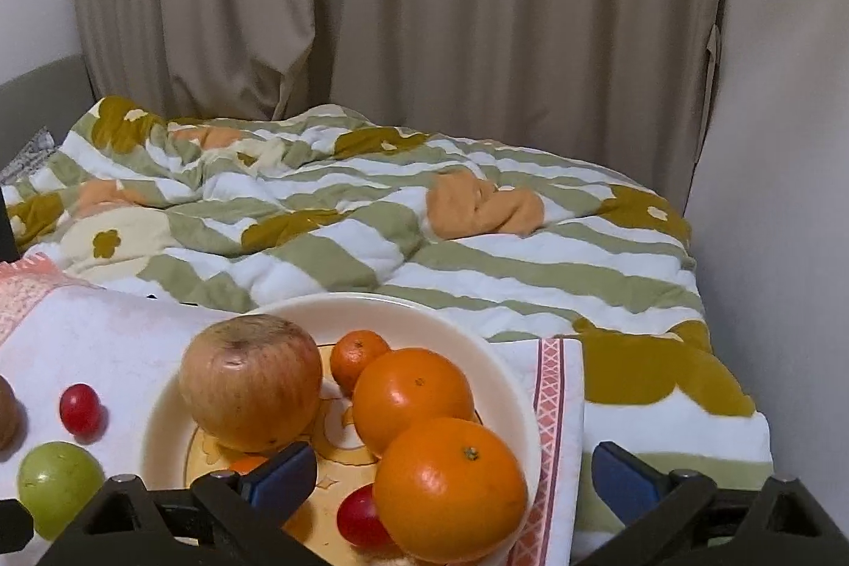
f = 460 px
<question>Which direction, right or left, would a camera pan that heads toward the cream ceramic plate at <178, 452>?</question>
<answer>left</answer>
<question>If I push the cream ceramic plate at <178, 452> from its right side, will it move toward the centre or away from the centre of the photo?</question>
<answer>away from the centre</answer>
